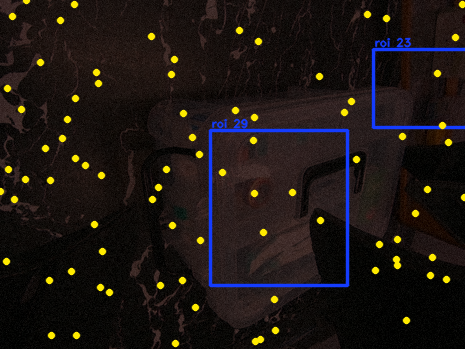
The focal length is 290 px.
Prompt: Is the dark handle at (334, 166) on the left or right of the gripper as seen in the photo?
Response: right

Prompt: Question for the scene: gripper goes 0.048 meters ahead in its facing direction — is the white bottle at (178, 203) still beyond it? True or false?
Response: True.

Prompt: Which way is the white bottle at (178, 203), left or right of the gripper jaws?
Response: left

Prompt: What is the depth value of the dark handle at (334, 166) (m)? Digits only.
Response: 0.220

